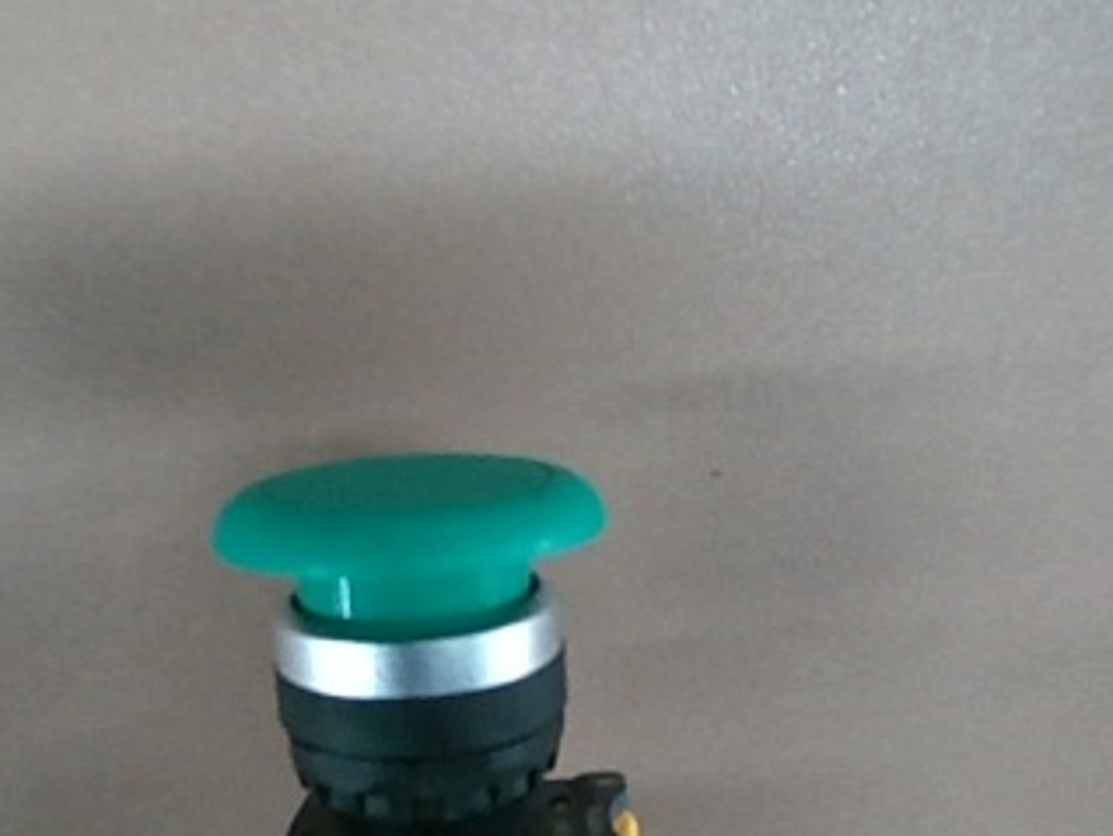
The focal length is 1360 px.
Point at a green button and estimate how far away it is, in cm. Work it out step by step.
Location: (400, 543)
Endpoints: (215, 545), (582, 545)
Apparent span = 582 − 215 = 367 px
Actual span ≈ 3.7 cm
Depth = focal length × actual span / apparent span = 1360 × 3.7 / 367 = 13.7 cm
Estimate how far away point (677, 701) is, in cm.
20.1
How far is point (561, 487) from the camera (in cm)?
14.0
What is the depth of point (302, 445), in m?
0.191
